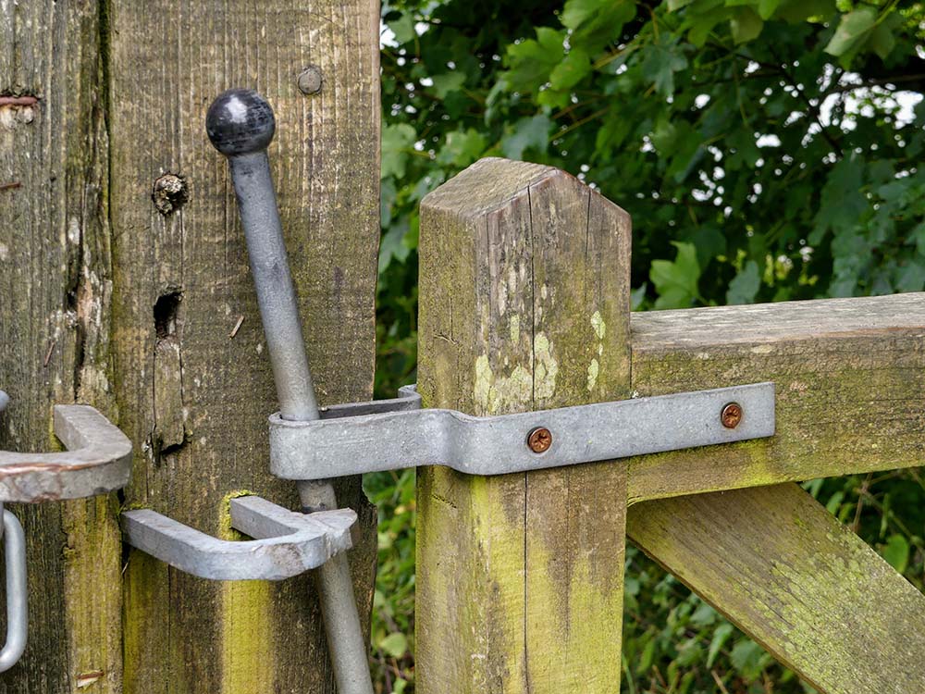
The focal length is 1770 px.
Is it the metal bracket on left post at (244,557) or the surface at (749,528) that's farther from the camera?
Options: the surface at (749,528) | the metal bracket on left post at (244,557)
the surface at (749,528)
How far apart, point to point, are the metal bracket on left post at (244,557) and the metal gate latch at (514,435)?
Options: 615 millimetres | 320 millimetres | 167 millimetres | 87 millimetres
167 millimetres
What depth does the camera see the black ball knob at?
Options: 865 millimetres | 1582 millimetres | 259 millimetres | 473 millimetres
865 millimetres
